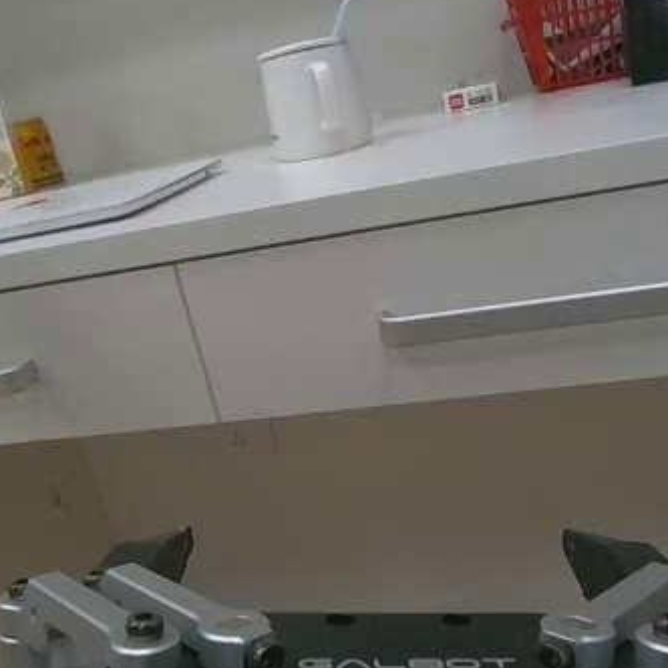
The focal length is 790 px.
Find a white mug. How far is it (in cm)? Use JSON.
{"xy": [316, 107], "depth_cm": 66.3}
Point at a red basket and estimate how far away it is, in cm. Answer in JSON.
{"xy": [566, 11], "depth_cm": 75.8}
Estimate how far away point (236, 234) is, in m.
0.500
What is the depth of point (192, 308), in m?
0.529
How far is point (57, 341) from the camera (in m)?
0.562
